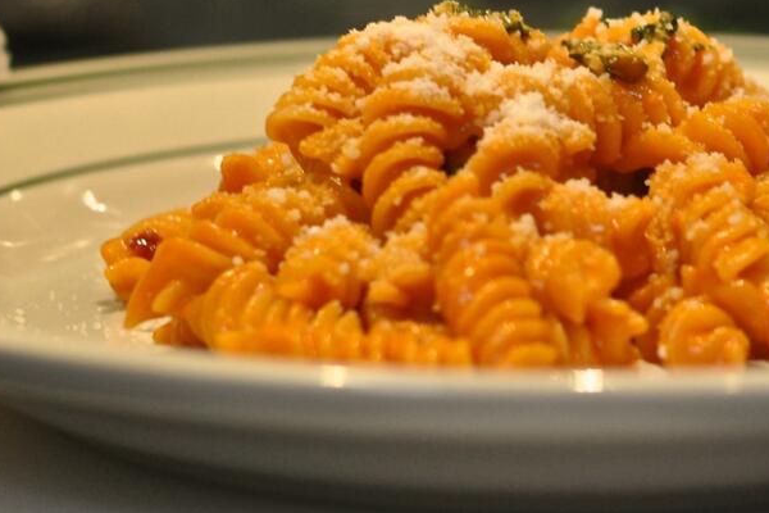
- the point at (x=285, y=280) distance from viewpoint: 469 millimetres
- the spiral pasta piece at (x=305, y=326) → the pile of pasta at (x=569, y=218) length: 40 millimetres
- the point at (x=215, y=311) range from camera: 470 millimetres
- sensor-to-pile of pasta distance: 475 millimetres
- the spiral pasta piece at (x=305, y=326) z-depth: 463 millimetres
